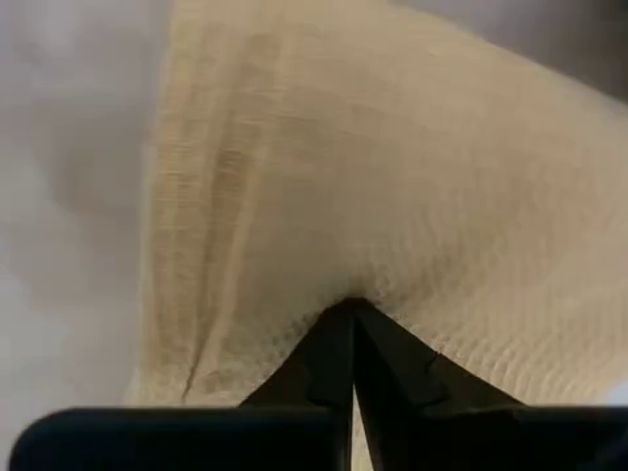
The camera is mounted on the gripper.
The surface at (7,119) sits 9.6 cm from the camera.
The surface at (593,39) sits 9.7 cm from the camera.
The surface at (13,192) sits 10.4 cm from the camera.
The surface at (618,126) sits 10.5 cm from the camera.
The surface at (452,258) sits 11.3 cm from the camera.
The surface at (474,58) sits 9.7 cm from the camera.
